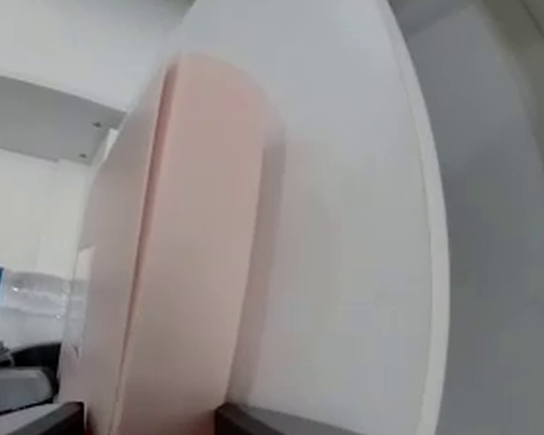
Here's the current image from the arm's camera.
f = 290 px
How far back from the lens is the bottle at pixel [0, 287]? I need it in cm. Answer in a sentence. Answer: The camera is separated from the bottle at pixel [0, 287] by 27.9 centimeters.
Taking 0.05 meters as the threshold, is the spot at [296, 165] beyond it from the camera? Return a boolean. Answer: true
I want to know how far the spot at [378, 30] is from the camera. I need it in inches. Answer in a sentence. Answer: In camera coordinates, the spot at [378, 30] has a depth of 4.1 inches.
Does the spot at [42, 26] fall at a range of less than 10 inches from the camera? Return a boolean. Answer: false
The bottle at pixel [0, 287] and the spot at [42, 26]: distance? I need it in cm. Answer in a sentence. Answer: Measured in 3D, the distance from the bottle at pixel [0, 287] to the spot at [42, 26] is 61.9 centimeters.
